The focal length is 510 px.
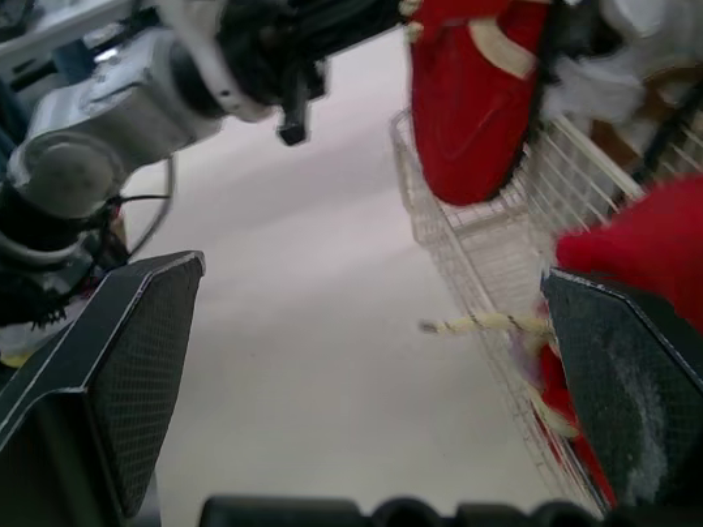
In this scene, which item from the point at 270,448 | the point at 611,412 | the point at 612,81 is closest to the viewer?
the point at 611,412

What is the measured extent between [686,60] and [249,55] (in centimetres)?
19.0

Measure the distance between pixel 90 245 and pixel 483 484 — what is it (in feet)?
0.971

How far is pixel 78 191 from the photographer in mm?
290

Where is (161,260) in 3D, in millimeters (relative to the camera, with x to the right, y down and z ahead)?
(-34, -1, 89)

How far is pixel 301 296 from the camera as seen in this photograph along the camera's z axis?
0.377m

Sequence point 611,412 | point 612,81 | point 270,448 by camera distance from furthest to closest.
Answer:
point 270,448
point 612,81
point 611,412

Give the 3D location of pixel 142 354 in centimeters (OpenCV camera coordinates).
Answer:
(-3.0, 1.3, 7.2)

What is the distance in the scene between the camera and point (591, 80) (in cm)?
21.8

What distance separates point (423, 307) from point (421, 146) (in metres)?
0.125

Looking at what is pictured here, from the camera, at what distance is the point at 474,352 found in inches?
12.38

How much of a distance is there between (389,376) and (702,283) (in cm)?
22.6

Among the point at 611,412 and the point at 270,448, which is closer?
the point at 611,412

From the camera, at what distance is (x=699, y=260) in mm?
109

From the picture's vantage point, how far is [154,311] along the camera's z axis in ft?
0.249

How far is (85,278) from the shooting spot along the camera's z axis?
361 mm

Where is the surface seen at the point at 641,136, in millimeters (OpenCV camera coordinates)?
(134, -59, 237)

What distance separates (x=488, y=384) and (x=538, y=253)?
0.343 feet

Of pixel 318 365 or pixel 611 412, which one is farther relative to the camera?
pixel 318 365

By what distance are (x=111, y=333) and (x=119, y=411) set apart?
1.0 centimetres

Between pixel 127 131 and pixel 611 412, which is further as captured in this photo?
pixel 127 131

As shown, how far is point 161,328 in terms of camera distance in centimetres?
7.9

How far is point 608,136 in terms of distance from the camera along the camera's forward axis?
244mm
